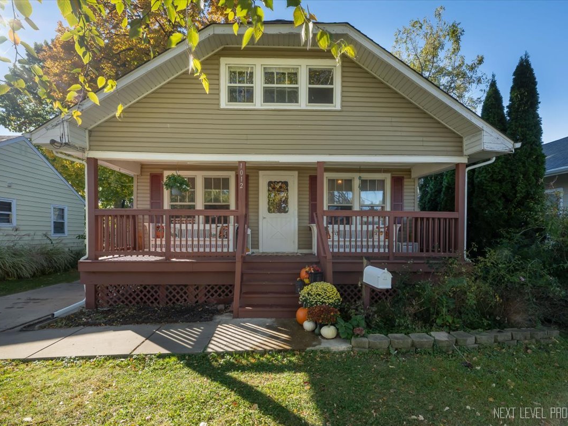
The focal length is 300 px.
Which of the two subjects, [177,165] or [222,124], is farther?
[177,165]

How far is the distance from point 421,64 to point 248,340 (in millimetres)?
17514

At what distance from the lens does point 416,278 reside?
5895mm

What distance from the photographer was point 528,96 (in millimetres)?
6977

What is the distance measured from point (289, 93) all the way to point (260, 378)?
5.66 meters

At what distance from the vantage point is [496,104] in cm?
744

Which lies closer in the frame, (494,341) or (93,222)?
(494,341)

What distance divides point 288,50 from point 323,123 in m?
1.83

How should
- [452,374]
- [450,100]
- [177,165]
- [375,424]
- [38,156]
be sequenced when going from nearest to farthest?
[375,424]
[452,374]
[450,100]
[177,165]
[38,156]

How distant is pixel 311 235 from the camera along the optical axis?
27.4 feet

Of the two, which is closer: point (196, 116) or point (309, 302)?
point (309, 302)

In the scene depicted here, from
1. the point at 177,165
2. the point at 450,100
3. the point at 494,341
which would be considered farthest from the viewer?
the point at 177,165

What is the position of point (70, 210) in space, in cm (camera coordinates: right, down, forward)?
(-1040, -11, 1473)

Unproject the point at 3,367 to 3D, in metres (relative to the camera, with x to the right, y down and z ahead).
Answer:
(-3.59, 1.98, 3.89)

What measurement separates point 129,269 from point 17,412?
324 centimetres

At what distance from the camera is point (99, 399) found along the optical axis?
123 inches

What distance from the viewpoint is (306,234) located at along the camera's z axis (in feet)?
27.4

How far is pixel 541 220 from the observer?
17.3 feet

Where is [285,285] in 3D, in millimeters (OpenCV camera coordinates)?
(36, 1425, 5809)

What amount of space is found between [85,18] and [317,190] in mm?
4765

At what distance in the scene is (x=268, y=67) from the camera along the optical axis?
264 inches

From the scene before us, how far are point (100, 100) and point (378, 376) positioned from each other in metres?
6.63

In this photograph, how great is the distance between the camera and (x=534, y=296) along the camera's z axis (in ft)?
15.4
